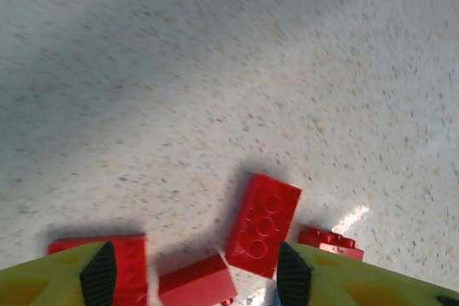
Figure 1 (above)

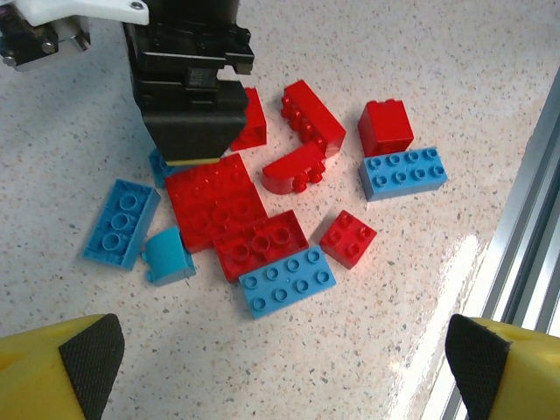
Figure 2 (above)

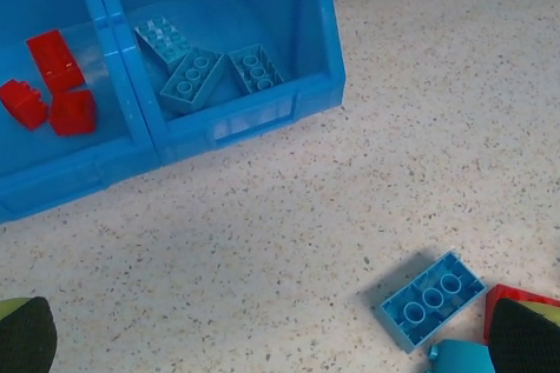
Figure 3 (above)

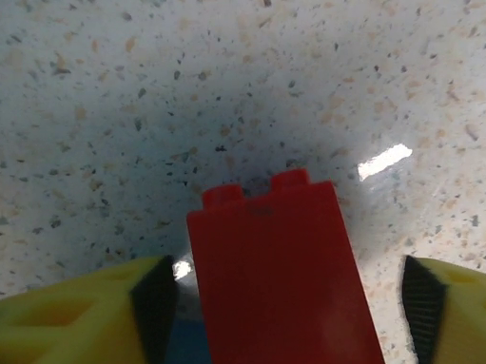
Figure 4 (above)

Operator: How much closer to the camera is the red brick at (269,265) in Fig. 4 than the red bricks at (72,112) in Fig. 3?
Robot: 12.1 inches.
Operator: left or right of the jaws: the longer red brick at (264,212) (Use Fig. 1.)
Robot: Right.
